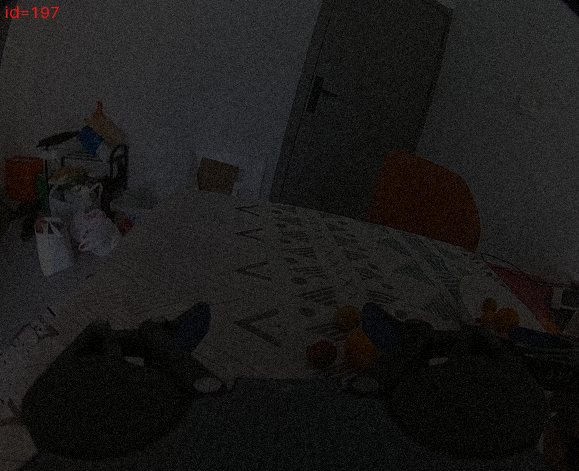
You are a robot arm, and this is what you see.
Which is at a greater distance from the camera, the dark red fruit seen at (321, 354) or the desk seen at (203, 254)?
The desk.
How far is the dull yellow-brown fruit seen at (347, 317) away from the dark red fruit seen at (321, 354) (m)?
0.06 m.
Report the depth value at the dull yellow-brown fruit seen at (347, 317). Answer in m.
0.25 m.
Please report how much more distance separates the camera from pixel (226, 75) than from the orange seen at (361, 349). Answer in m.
1.12 m.
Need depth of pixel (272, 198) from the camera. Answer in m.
1.73 m.
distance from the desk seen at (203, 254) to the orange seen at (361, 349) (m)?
0.21 m.
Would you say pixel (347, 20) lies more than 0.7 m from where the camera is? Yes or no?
Yes.
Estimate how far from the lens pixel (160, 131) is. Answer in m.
1.44 m.
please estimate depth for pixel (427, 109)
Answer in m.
1.48 m.
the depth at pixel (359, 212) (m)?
1.82 m.
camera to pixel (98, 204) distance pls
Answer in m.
1.24 m.
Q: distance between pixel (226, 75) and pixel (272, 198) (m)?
0.84 m.
